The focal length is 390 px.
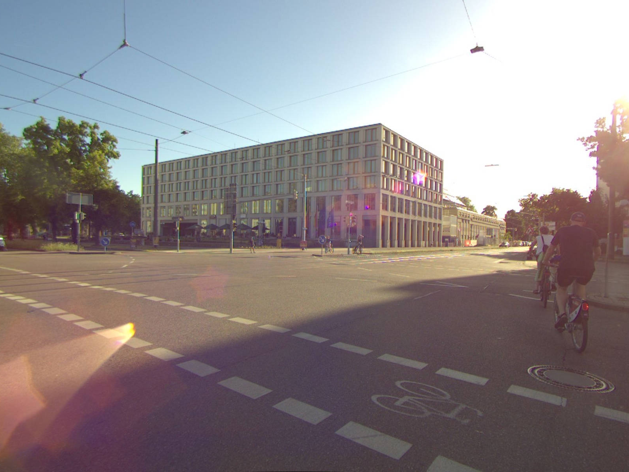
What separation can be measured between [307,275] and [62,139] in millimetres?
50818

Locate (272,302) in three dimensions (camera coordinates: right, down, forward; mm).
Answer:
(-863, 1313, 7877)

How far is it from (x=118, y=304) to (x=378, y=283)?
6936 millimetres

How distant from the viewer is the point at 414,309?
299 inches

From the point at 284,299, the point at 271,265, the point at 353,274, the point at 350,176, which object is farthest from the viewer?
the point at 350,176

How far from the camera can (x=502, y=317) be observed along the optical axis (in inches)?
285

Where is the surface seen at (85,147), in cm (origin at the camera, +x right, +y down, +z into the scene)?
(-3135, -1160, 5188)

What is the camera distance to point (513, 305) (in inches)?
329

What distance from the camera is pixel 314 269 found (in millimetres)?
15426

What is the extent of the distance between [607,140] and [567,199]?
28.3 m

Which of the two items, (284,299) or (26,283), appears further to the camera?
(26,283)

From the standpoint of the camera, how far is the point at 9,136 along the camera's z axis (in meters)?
61.3

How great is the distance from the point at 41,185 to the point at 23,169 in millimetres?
2720

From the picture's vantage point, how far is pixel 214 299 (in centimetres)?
807

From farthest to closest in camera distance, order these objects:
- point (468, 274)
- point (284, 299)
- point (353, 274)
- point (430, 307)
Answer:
point (468, 274), point (353, 274), point (284, 299), point (430, 307)

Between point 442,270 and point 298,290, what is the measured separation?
33.2 ft

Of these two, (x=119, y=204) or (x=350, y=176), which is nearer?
(x=119, y=204)

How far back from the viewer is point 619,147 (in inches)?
1100

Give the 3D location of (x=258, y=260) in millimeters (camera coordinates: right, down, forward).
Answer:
(-2984, 1229, 20408)

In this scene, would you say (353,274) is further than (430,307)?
Yes

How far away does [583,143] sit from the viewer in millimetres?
32142

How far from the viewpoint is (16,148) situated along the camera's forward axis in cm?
6164

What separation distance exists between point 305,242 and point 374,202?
64.8 ft
